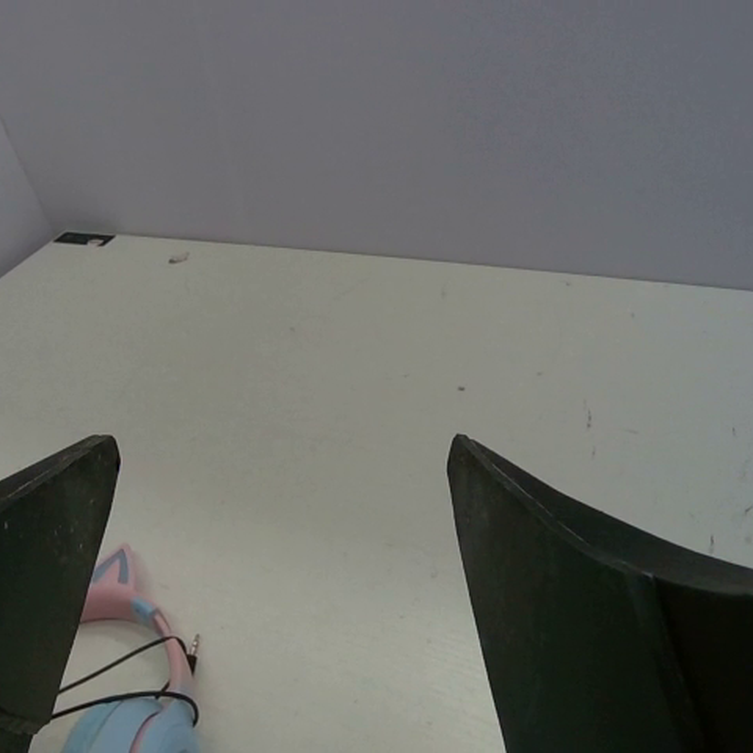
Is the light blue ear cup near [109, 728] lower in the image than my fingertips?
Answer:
yes
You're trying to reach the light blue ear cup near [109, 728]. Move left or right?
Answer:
left
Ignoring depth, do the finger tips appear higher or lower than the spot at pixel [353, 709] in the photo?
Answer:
higher
